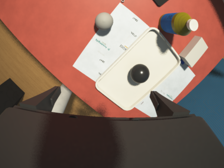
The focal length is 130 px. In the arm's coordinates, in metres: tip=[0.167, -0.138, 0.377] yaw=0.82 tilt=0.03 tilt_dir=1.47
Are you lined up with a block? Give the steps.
Block: pixel (193, 51)
Where the gripper would land: (105, 40)
Error right in the picture ≈ 0.319 m
Error up in the picture ≈ -0.002 m
Picture right, in the arm's axes = (cos(yaw), sin(yaw)) = (cos(0.82), sin(0.82)) = (0.682, 0.731)
Picture up, in the arm's axes = (-sin(yaw), cos(yaw)) = (-0.731, 0.682)
Move = error right × picture right + error up × picture up = 0.319 × (0.682, 0.731) + (-0.002) × (-0.731, 0.682) = (0.219, 0.232) m
New position = tip + move = (0.167, -0.138) + (0.219, 0.232) = (0.386, 0.094) m
Distance to move = √(0.219² + 0.232²) = 0.319 m
Lined up (within 0.02 m)? 0.319 ≥ 0.02, so no
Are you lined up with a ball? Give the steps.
Ball: pixel (104, 21)
Where the gripper would land: (105, 40)
Error right in the picture ≈ -0.006 m
Error up in the picture ≈ 0.065 m
Picture right, in the arm's axes = (cos(yaw), sin(yaw)) = (cos(0.82), sin(0.82)) = (0.682, 0.731)
Picture up, in the arm's axes = (-sin(yaw), cos(yaw)) = (-0.731, 0.682)
Move = error right × picture right + error up × picture up = -0.006 × (0.682, 0.731) + 0.065 × (-0.731, 0.682) = (-0.052, 0.040) m
New position = tip + move = (0.167, -0.138) + (-0.052, 0.040) = (0.115, -0.098) m
Distance to move = √((-0.052)² + 0.040²) = 0.066 m
Lined up (within 0.02 m)? 0.066 ≥ 0.02, so no
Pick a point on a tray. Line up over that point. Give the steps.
Tray: pixel (145, 54)
Where the gripper would land: (105, 40)
Error right in the picture ≈ 0.144 m
Error up in the picture ≈ -0.038 m
Picture right, in the arm's axes = (cos(yaw), sin(yaw)) = (cos(0.82), sin(0.82)) = (0.682, 0.731)
Picture up, in the arm's axes = (-sin(yaw), cos(yaw)) = (-0.731, 0.682)
Move = error right × picture right + error up × picture up = 0.144 × (0.682, 0.731) + (-0.038) × (-0.731, 0.682) = (0.126, 0.079) m
New position = tip + move = (0.167, -0.138) + (0.126, 0.079) = (0.293, -0.059) m
Distance to move = √(0.126² + 0.079²) = 0.149 m
Lined up before the move (within 0.02 m)? 0.149 ≥ 0.02, so no
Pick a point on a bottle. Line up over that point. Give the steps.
Bottle: pixel (178, 23)
Where the gripper would land: (105, 40)
Error right in the picture ≈ 0.190 m
Error up in the picture ≈ 0.080 m
Picture right, in the arm's axes = (cos(yaw), sin(yaw)) = (cos(0.82), sin(0.82)) = (0.682, 0.731)
Picture up, in the arm's axes = (-sin(yaw), cos(yaw)) = (-0.731, 0.682)
Move = error right × picture right + error up × picture up = 0.190 × (0.682, 0.731) + 0.080 × (-0.731, 0.682) = (0.071, 0.193) m
New position = tip + move = (0.167, -0.138) + (0.071, 0.193) = (0.238, 0.055) m
Distance to move = √(0.071² + 0.193²) = 0.206 m
Lined up before the move (within 0.02 m)? 0.206 ≥ 0.02, so no
